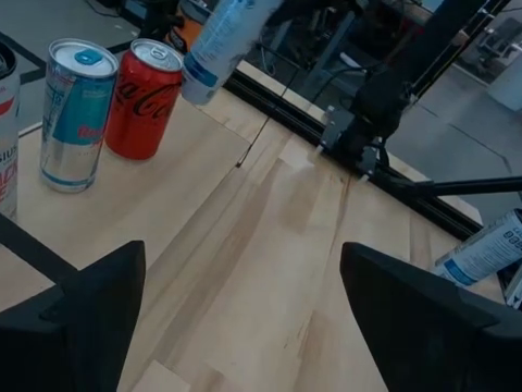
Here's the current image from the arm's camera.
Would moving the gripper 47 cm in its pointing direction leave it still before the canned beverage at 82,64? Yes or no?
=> No.
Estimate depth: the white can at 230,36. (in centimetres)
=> ~37.4 cm.
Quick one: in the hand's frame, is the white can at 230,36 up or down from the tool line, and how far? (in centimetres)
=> Up 9.1 cm.
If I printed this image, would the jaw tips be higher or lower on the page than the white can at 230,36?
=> Lower.
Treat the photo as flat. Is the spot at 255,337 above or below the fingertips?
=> Below.
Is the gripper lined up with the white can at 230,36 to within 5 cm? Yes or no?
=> No.
